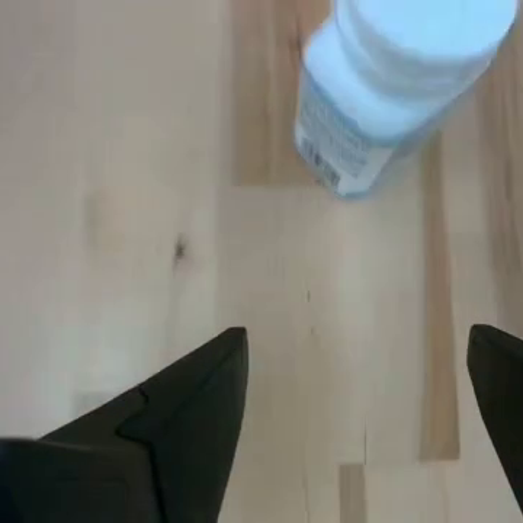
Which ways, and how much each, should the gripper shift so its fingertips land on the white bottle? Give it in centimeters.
About 0.8 cm to the right, 6.4 cm up and 1.3 cm forward.
